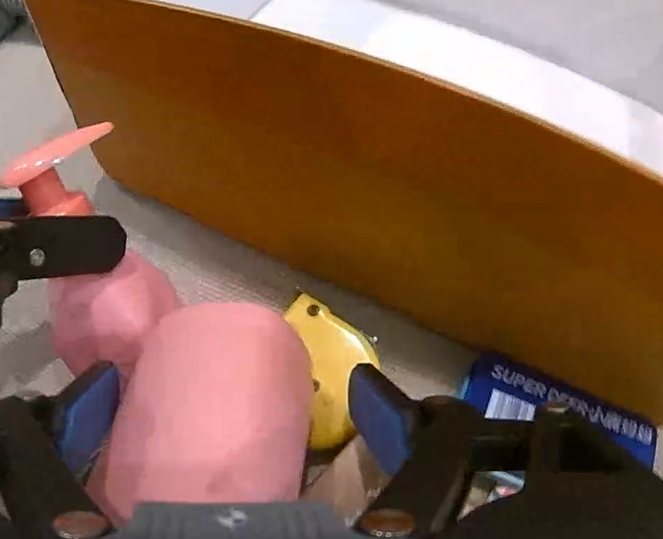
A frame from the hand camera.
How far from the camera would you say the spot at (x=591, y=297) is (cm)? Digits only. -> 13.6
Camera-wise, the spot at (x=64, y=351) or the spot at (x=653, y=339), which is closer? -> spot at (x=653, y=339)
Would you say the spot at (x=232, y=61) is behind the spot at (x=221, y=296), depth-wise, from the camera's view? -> no
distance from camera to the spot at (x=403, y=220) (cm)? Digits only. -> 15.3
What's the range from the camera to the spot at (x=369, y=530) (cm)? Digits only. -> 5.9
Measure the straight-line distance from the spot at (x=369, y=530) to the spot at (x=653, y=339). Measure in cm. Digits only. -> 11.9
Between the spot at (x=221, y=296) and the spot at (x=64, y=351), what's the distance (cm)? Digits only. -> 7.2
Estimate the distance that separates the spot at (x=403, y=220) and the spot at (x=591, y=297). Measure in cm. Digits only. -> 6.0
